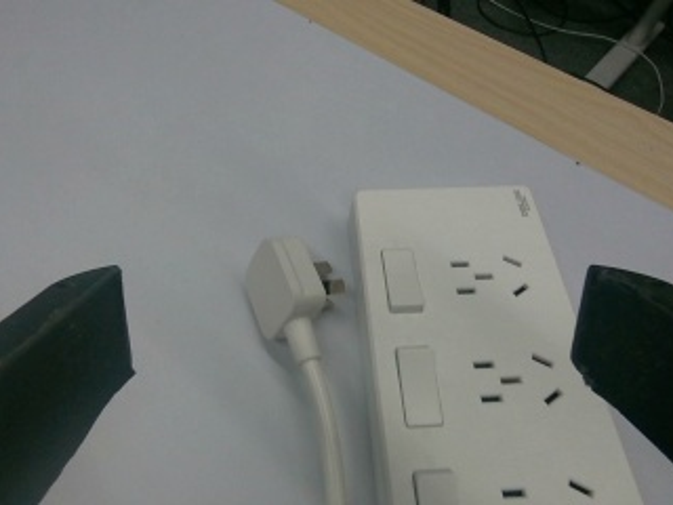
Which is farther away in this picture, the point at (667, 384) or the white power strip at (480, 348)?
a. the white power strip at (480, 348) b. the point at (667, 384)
a
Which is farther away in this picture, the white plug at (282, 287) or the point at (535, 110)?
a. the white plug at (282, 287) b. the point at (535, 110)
b
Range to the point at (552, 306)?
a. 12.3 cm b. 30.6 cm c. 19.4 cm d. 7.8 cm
c
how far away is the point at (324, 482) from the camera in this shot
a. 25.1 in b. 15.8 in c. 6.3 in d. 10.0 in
c
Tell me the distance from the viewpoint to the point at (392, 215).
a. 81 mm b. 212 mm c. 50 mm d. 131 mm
b
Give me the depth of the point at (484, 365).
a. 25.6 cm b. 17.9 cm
b
